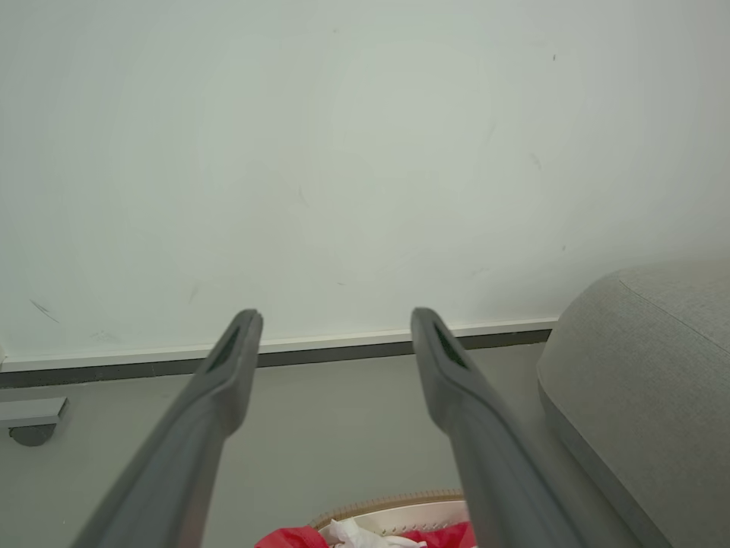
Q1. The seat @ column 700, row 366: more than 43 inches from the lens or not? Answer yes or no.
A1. no

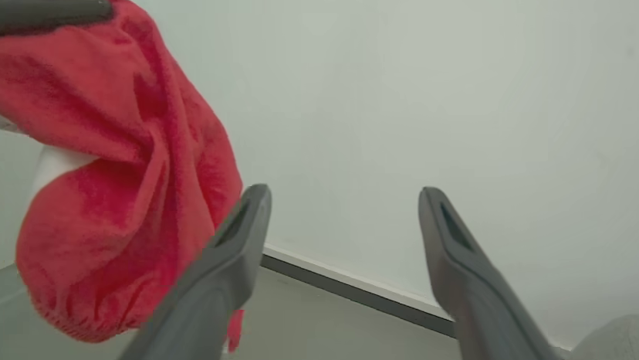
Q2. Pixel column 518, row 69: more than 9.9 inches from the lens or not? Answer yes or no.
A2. yes

